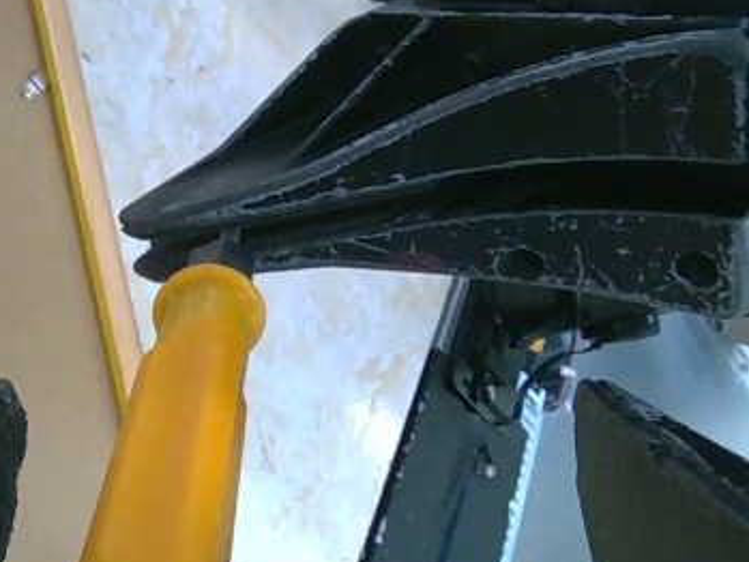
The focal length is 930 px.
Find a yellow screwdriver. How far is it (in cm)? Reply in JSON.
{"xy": [162, 530], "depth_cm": 10.5}
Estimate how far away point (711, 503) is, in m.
0.100
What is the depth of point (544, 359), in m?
0.735
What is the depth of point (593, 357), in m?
0.798
